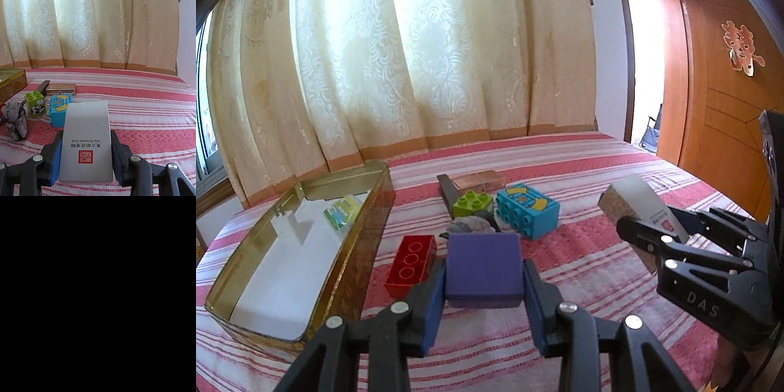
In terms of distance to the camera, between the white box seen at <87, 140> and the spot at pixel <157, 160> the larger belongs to the spot at pixel <157, 160>.
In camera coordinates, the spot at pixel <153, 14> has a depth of 40 cm.
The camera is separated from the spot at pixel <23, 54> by 47 cm.
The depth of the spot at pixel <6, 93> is 27 cm.
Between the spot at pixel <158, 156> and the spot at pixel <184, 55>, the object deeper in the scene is the spot at pixel <184, 55>.
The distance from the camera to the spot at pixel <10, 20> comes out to 37 cm.
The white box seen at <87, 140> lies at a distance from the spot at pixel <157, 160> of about 12 cm.
